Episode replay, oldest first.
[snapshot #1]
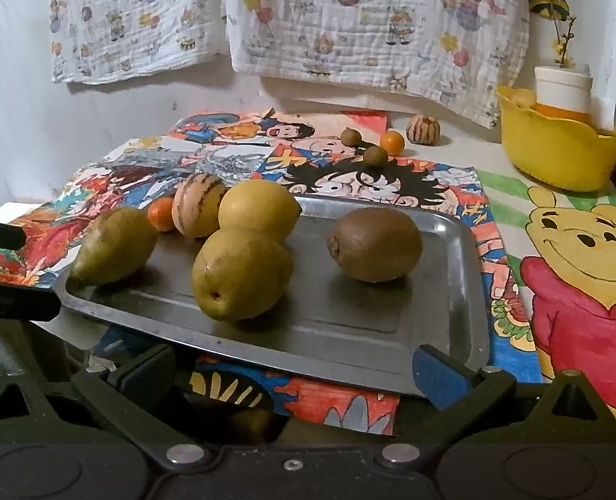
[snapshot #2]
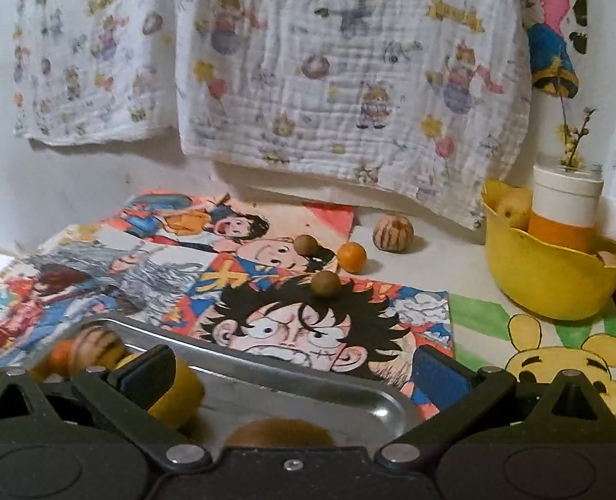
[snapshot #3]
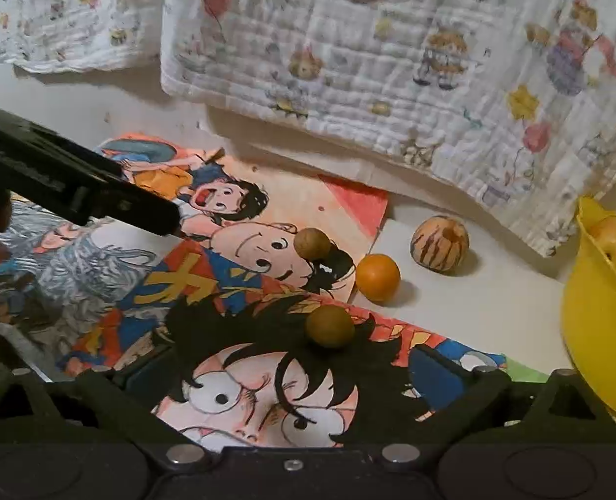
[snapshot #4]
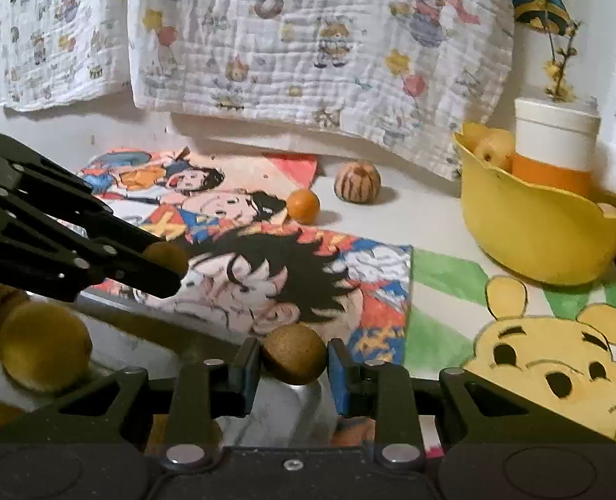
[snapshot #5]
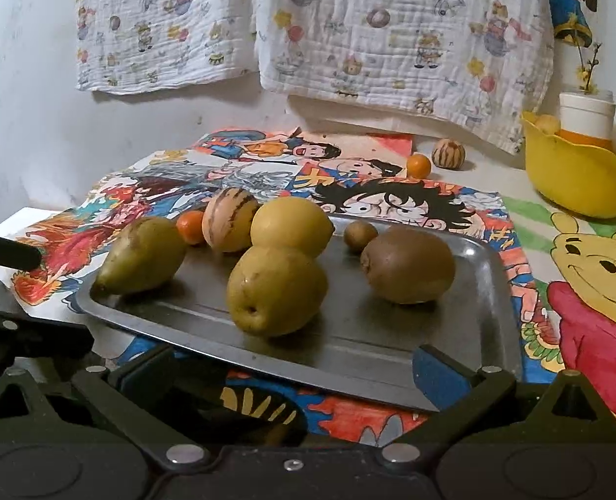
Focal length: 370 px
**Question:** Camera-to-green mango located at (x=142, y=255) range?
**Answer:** 237 millimeters

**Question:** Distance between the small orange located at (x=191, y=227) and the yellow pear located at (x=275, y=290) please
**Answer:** 157 millimeters

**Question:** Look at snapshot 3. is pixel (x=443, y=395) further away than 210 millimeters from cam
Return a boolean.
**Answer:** False

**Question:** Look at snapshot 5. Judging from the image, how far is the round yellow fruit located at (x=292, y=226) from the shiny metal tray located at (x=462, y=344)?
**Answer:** 144 millimeters

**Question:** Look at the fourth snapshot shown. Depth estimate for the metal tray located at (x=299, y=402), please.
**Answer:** 183 millimeters

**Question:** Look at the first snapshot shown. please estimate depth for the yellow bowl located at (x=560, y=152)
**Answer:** 347 millimeters

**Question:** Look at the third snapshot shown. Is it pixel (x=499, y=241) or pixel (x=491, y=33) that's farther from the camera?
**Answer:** Pixel (x=499, y=241)

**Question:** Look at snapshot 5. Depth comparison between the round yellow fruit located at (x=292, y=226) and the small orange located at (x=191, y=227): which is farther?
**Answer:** The small orange

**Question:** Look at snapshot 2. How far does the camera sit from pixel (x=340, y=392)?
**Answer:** 249 millimeters

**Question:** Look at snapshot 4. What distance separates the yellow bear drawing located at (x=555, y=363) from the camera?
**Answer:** 208 millimeters

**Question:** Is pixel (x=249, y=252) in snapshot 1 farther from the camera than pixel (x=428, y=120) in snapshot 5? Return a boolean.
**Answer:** False

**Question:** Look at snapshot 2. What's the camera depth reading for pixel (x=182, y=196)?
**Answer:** 587 millimeters

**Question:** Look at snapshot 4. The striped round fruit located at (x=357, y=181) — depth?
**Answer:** 393 millimeters

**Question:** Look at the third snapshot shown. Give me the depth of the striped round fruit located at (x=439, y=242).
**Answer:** 294 millimeters

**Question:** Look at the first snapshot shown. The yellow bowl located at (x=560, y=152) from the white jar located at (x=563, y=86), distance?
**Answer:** 85 millimeters

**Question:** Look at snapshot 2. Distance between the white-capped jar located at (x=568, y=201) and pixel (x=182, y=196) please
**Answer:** 552 millimeters

